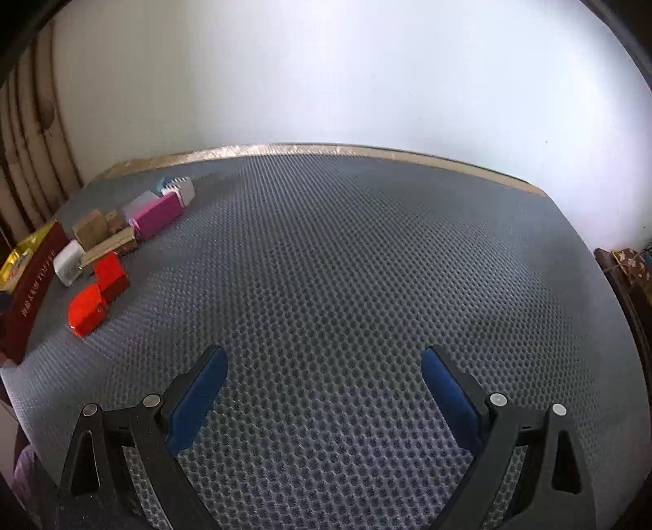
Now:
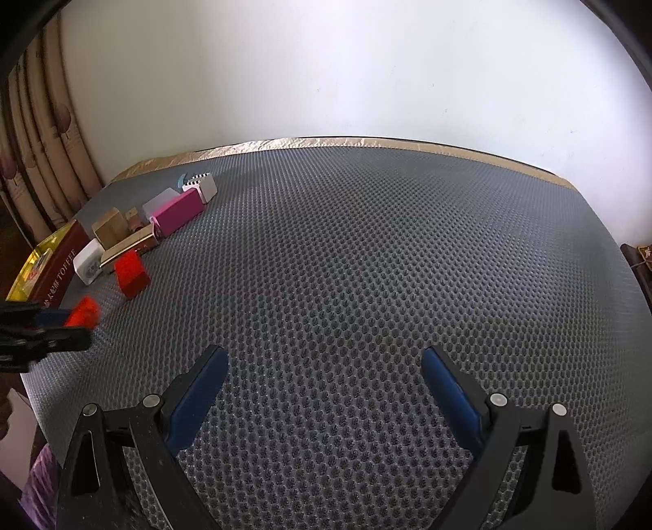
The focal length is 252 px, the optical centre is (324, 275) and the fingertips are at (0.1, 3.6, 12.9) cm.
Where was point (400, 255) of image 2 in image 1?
[386, 259]
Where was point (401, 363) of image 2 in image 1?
[393, 362]
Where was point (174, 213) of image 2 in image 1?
[153, 216]
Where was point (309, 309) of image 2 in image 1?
[302, 313]
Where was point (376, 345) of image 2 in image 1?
[369, 347]
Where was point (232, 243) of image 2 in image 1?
[215, 247]
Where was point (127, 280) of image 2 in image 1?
[108, 282]
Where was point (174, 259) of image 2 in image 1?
[155, 262]
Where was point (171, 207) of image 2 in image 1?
[151, 210]
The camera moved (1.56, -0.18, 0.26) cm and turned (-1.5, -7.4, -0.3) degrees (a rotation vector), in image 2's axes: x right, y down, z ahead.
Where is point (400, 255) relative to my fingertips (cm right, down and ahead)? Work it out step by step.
In image 1: (386, 259)
Lens distortion: too large to triangulate
Depth by eye ≈ 20.3 cm
Right of the camera ≈ 6.3 cm
Down from the camera ≈ -1.8 cm
From the fingertips = (right, down, depth) - fingertips = (6.3, -1.8, 20.3) - (0.1, 3.6, 12.9) = (6.2, -5.4, 7.4) cm
Between the fingers? no
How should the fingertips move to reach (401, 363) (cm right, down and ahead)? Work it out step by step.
In image 1: (393, 362)
Lens distortion: small
Corrected for the turn = (393, 362) rotated by (1.5, 7.4, 0.3) degrees = (428, 359)
Disparity in x = 428 - 401 = 27 px
Pixels from centre = 428 - 324 = 104 px
Depth = (focal length · move right - pixels from centre · move ahead) / disparity = (252 · 1.56 - 104 · 0.26) / 27 = (393.12 - 27.04) / 27 = 366.08 / 27 = 13.6 cm
Right of the camera ≈ 4.5 cm
Down from the camera ≈ 5.1 cm
From the fingertips = (right, down, depth) - fingertips = (4.5, 5.1, 13.6) - (0.1, 3.6, 12.9) = (4.4, 1.5, 0.7) cm
Between the fingers? maybe
